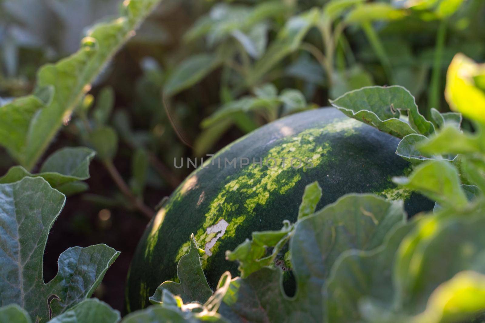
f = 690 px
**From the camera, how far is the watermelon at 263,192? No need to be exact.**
roughly 60cm

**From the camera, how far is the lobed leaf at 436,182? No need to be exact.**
roughly 44cm

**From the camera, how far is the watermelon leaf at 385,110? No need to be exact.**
roughly 59cm

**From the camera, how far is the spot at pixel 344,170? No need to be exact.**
roughly 59cm

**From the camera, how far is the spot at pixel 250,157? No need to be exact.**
roughly 64cm

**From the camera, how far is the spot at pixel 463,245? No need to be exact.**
roughly 39cm

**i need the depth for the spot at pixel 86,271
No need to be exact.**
roughly 54cm

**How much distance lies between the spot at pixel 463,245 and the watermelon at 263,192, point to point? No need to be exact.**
roughly 24cm

